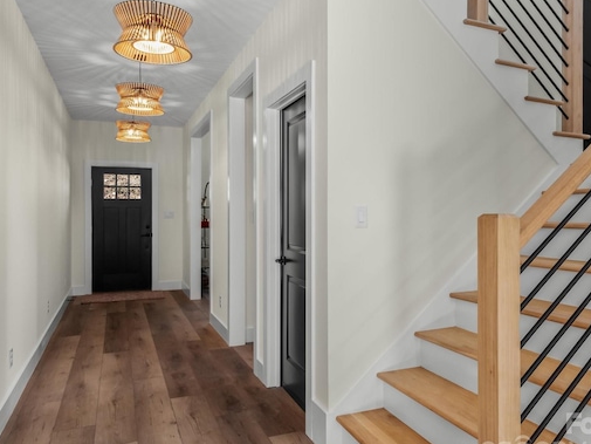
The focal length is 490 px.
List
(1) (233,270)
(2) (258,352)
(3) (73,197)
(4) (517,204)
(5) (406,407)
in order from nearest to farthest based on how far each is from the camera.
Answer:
(5) (406,407)
(4) (517,204)
(2) (258,352)
(1) (233,270)
(3) (73,197)

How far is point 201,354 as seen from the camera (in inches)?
173

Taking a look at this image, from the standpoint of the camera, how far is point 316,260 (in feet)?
8.75

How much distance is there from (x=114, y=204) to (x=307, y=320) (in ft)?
19.3

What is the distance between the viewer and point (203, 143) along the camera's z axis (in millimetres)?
8454

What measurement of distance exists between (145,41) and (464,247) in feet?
7.08

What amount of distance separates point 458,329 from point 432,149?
1025 millimetres

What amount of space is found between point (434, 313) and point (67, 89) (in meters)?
4.90

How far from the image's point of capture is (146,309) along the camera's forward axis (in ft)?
21.1

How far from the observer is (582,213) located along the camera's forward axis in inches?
109

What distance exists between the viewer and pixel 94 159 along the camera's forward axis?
7575 millimetres

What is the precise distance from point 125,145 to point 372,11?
603 centimetres

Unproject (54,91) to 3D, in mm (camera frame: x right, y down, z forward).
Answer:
(-2629, -1421, 5342)

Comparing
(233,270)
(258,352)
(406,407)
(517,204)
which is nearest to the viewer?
(406,407)

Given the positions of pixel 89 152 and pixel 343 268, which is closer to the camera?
pixel 343 268

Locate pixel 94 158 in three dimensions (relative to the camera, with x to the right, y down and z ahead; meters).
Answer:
(-3.10, -0.98, 7.57)

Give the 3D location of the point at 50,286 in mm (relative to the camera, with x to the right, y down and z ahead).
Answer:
(-2491, 652, 5083)

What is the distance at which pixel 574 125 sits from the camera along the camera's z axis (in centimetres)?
313

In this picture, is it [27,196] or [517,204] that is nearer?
[517,204]

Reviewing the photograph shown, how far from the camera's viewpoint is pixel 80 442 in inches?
110

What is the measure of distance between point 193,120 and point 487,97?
4825 millimetres

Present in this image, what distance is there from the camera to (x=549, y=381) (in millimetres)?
1586

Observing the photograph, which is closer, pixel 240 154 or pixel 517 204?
pixel 517 204
